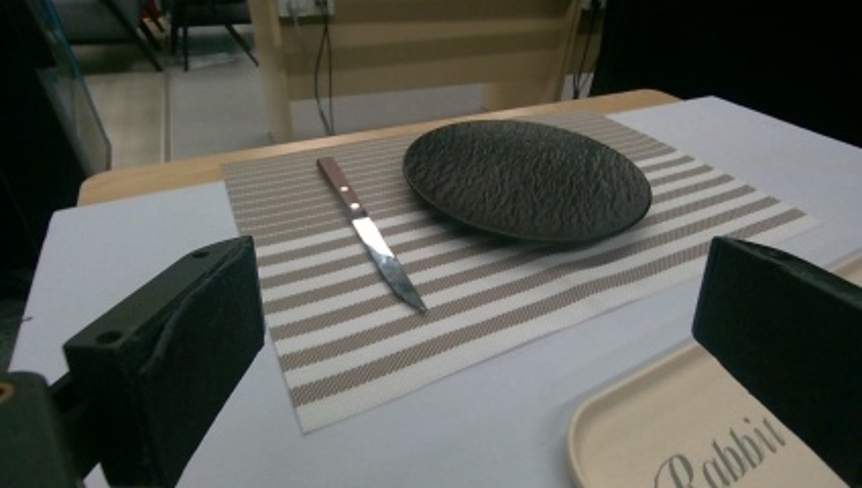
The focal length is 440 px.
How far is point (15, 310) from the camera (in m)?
1.091
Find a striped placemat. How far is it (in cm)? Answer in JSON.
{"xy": [507, 291], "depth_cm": 28.9}
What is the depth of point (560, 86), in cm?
194.7
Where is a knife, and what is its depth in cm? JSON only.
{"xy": [387, 263], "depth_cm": 29.9}
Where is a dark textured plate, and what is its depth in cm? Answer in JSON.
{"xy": [521, 177], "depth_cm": 39.6}
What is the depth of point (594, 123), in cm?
53.9
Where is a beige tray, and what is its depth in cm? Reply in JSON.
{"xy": [678, 423], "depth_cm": 21.5}
